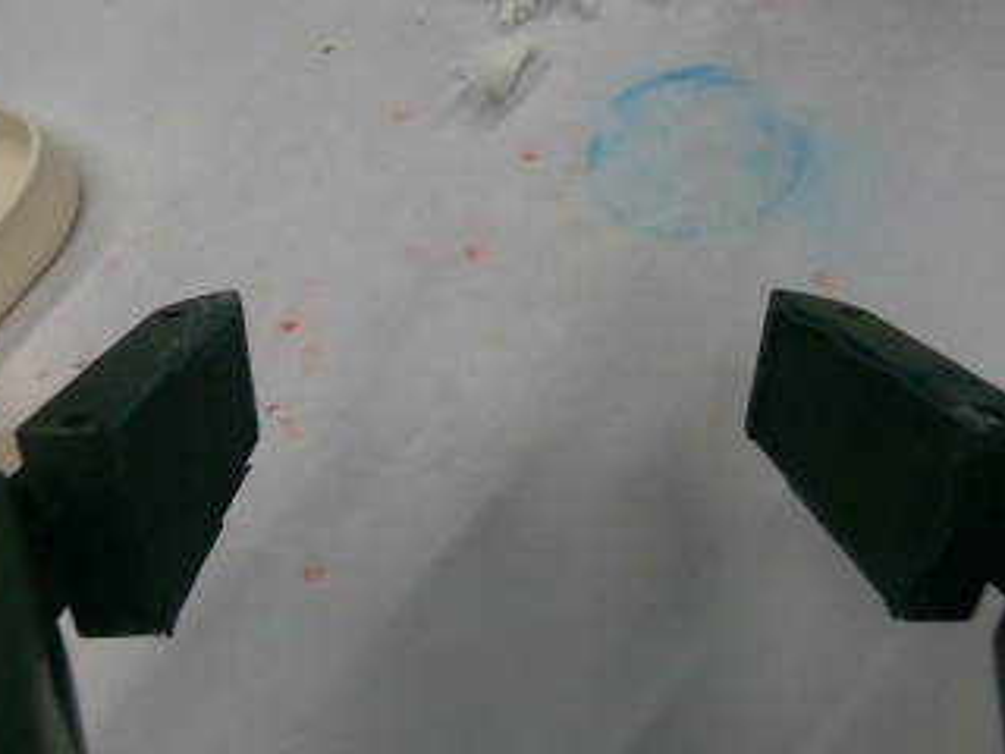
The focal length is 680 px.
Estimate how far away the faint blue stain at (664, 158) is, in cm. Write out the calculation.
Actual size ≈ 4.5 cm
Opposite edges: (591, 179), (797, 123)
Apparent size = √((797 − 591)² + (179 − 123)²) = 213 px
Distance from the camera = focal length × actual size / apparent size = 680 × 4.5 / 213 = 14.4 cm
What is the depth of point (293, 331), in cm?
15.9
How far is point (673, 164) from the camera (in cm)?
14.9
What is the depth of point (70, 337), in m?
0.18
